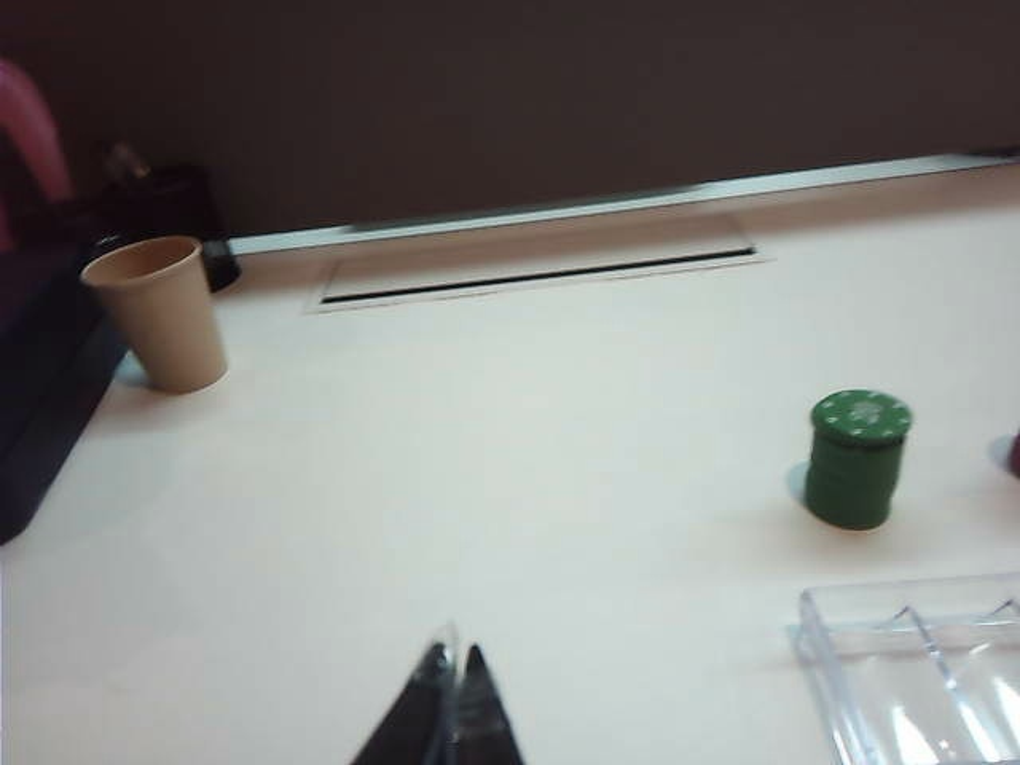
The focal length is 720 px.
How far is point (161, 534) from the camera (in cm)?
39.2
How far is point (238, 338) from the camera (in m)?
0.58
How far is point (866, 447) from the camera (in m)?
0.32
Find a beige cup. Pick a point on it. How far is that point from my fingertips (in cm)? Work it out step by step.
Where the fingertips would meet: at (452, 674), depth ≈ 9.5 cm
Beige cup: at (150, 286), depth ≈ 46.1 cm
Ahead = object depth - fingertip depth = 46.1 - 9.5 = 36.6 cm
Right of the fingertips ≈ -22.7 cm
Down from the fingertips ≈ -10.0 cm
Straight-line distance = sqrt(ahead^2 + right^2 + down^2) = sqrt(36.6^2 + (-22.7)^2 + (-10.0)^2) = 44.2 cm
